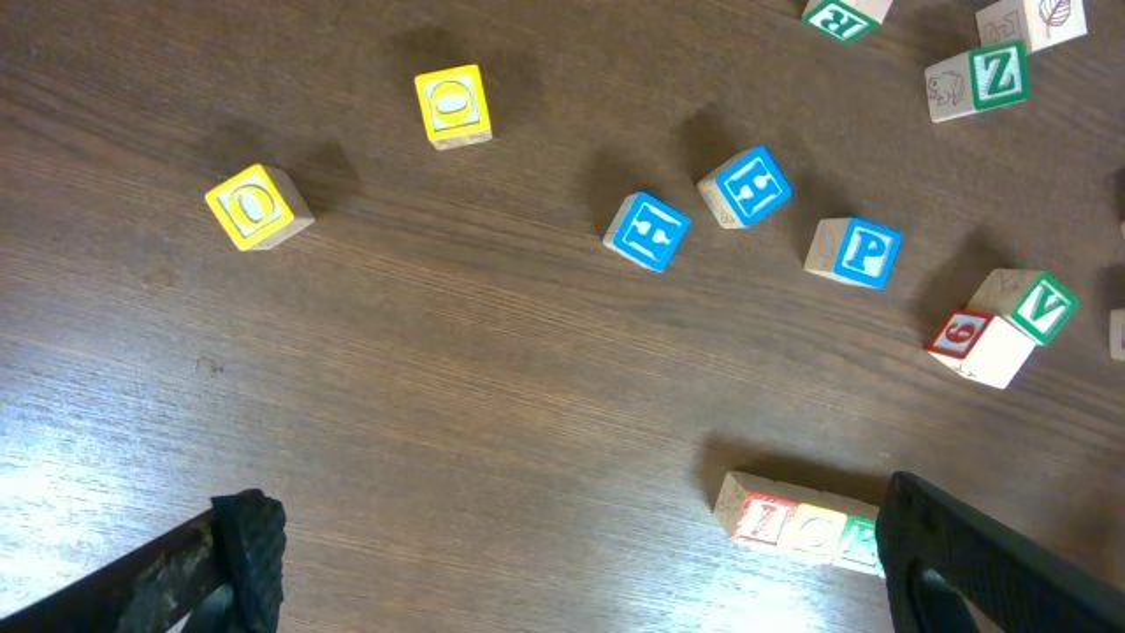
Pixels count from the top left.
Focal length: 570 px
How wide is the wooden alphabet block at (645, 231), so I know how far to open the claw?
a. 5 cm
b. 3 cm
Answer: b. 3 cm
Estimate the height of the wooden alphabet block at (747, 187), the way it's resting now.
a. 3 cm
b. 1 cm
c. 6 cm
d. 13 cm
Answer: a. 3 cm
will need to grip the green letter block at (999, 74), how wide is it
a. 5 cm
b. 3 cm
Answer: b. 3 cm
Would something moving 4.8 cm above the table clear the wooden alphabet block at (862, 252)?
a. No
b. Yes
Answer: b. Yes
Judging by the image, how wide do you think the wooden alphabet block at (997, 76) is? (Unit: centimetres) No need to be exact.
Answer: 3 cm
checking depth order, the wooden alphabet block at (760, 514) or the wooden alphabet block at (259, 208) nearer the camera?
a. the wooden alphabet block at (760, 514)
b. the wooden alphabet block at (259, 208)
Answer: b. the wooden alphabet block at (259, 208)
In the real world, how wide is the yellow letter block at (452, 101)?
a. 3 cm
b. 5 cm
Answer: a. 3 cm
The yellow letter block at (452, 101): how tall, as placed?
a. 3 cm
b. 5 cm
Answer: a. 3 cm
